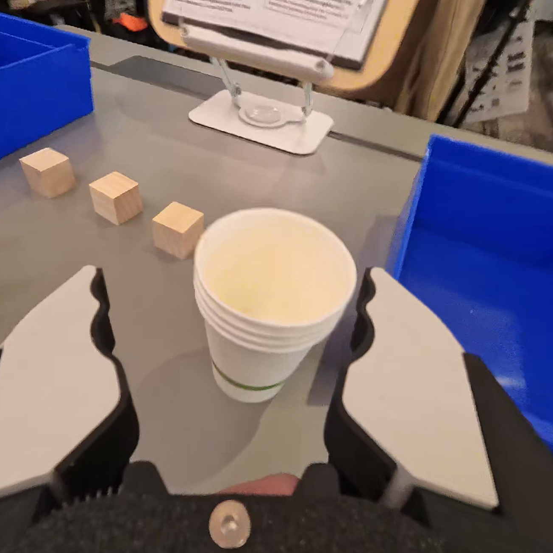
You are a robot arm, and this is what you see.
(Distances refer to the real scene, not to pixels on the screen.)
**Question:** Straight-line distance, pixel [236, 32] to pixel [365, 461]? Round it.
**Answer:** 53 centimetres

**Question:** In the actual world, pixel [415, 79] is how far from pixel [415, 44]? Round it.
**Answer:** 14 centimetres

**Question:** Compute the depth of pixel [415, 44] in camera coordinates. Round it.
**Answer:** 161 centimetres

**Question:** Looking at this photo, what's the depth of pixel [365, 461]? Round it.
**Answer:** 7 centimetres

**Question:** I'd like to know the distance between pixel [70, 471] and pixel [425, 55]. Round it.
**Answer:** 186 centimetres

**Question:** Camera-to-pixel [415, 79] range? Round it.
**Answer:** 164 centimetres

